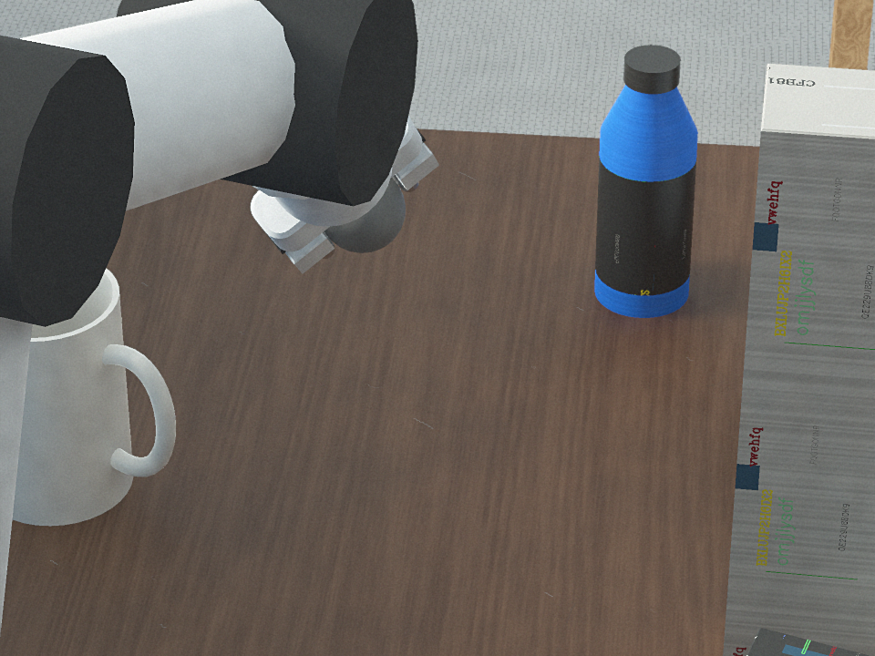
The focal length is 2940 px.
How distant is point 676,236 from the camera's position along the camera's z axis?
1.60 meters

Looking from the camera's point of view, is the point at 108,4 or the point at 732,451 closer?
the point at 732,451

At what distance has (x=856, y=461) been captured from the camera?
128.7 centimetres

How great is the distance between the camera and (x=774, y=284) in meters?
1.24

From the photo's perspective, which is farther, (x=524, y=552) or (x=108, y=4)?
(x=108, y=4)

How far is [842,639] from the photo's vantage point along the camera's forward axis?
4.416 feet

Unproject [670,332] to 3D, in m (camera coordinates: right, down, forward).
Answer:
(0.128, 0.002, 1.617)

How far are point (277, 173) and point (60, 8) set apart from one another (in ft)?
7.46

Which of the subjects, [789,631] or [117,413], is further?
[117,413]

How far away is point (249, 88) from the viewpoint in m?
1.14

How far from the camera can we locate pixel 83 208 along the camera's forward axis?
1.00 metres

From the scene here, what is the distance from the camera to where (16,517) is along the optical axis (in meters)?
1.48

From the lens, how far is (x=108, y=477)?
4.853 feet

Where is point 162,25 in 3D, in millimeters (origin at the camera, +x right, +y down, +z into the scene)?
(-104, -114, 1112)

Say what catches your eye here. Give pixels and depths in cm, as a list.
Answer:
- mug (85, 416): 144.9 cm

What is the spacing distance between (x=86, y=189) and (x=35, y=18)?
244.2 cm

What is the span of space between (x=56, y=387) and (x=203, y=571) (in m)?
0.12

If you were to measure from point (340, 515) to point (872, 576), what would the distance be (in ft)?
0.97
